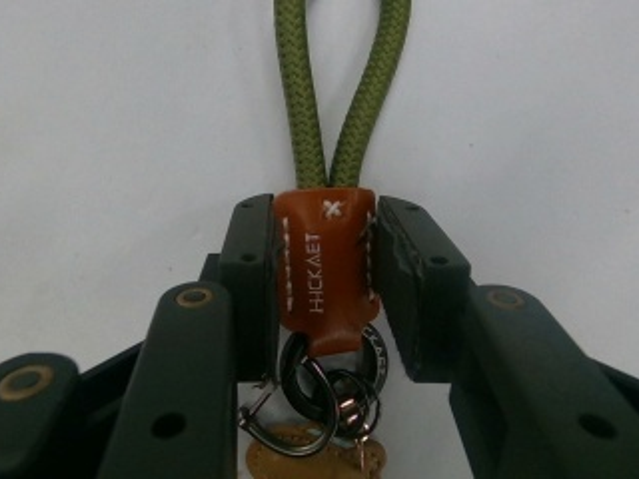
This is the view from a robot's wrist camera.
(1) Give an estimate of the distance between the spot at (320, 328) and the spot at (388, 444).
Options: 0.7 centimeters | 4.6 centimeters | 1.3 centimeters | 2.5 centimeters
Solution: 4.6 centimeters
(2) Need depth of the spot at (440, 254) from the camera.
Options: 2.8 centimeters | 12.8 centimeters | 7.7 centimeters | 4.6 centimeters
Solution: 7.7 centimeters
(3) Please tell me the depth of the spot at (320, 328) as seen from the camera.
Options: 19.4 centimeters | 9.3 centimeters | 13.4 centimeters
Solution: 9.3 centimeters
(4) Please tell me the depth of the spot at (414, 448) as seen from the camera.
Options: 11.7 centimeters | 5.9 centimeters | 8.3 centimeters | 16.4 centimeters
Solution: 11.7 centimeters
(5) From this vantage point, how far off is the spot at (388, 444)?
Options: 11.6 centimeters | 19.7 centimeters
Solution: 11.6 centimeters
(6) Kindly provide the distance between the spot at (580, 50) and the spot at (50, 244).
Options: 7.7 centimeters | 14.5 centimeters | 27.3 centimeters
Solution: 14.5 centimeters
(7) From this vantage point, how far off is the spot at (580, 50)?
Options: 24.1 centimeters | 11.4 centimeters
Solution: 11.4 centimeters
